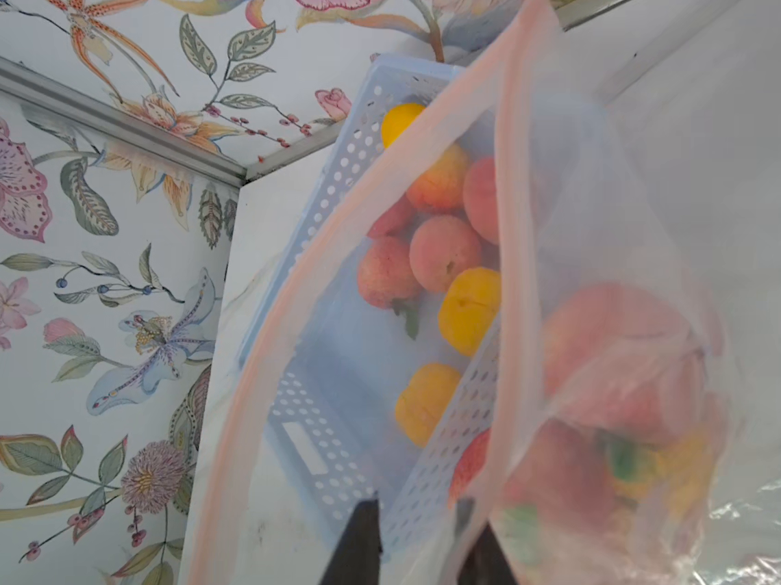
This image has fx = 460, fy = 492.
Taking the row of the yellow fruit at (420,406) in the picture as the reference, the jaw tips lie below it.
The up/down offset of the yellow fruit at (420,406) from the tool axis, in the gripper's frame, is 14.6 cm down.
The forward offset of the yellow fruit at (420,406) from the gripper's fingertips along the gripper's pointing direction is 19.6 cm.
